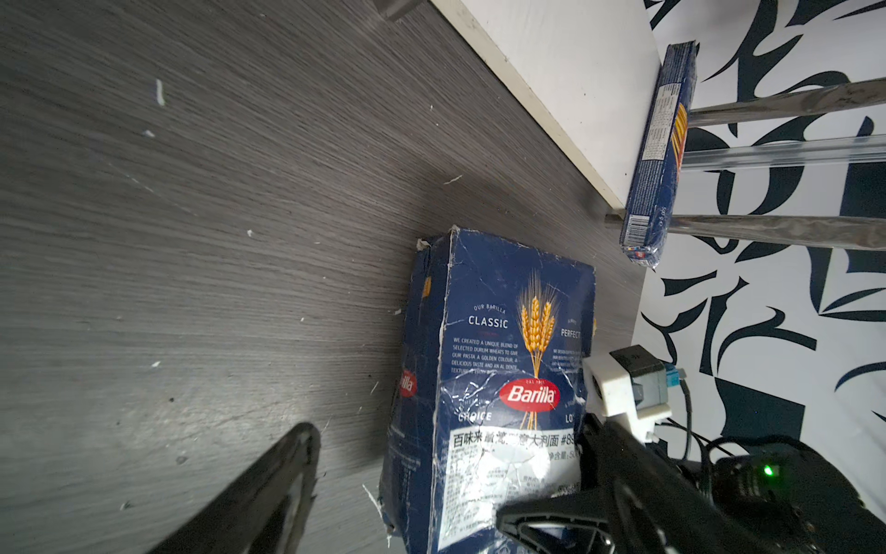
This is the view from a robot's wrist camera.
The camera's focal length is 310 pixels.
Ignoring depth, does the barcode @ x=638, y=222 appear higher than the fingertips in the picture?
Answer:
yes
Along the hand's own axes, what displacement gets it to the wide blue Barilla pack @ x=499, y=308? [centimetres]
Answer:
right by 3.2cm, then down by 2.8cm, then forward by 11.0cm
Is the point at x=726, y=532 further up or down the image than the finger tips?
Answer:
down
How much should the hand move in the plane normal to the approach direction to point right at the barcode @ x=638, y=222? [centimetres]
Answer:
right by 23.7cm, then down by 4.3cm
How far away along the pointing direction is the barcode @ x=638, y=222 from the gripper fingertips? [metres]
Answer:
approx. 0.312m
